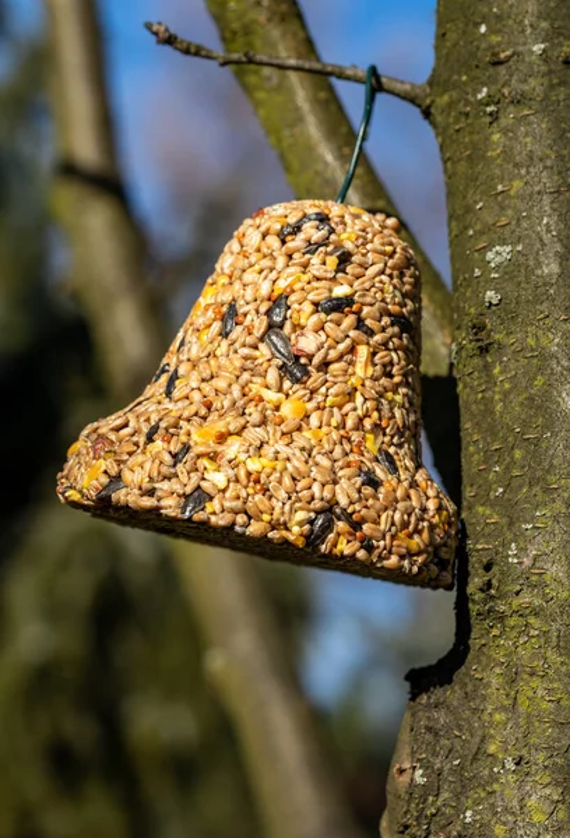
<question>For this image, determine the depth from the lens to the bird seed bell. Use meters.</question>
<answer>That's 0.461 meters.</answer>
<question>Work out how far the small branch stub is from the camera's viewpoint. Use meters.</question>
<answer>Roughly 0.546 meters from the viewpoint.</answer>
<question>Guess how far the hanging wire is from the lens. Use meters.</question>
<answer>Estimated at 0.539 meters.</answer>
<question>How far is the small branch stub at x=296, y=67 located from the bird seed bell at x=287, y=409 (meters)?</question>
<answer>~0.138 meters</answer>
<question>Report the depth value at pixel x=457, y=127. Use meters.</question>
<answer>Roughly 0.515 meters.</answer>
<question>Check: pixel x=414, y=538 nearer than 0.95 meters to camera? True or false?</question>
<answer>True</answer>
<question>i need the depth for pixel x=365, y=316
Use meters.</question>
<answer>0.476 meters, roughly.</answer>
